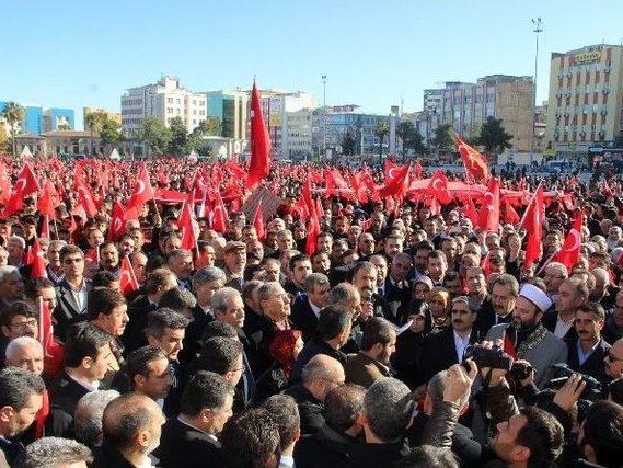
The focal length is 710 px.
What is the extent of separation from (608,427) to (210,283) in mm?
3512

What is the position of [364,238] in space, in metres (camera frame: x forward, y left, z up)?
(9.22, -0.68, -0.06)

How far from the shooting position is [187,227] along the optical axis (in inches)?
362

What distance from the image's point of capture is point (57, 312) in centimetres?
633

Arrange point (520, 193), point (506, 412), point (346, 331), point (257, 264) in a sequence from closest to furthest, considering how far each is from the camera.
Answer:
point (506, 412) → point (346, 331) → point (257, 264) → point (520, 193)

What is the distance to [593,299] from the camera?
7.08 metres

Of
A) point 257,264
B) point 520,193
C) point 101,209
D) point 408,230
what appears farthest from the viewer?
point 520,193

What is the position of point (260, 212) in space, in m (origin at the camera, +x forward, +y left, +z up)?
(11.38, 0.83, 0.35)

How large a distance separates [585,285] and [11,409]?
172 inches

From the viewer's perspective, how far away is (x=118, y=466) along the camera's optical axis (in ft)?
9.66

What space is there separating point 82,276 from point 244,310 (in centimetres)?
213

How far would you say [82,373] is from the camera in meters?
3.97

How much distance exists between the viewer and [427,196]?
16.5m

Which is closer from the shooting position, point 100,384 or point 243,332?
point 100,384

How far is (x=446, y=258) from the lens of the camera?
8394mm

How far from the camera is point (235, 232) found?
33.5 feet

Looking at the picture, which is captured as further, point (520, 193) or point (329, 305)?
point (520, 193)

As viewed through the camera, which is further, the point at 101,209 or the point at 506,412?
the point at 101,209

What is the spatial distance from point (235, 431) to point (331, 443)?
0.61 m

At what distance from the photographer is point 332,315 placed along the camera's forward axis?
4.52 meters

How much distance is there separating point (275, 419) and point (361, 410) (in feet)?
1.58

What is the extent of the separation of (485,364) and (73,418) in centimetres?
215

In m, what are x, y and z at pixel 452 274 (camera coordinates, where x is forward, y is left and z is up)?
(7.03, -1.40, -0.40)
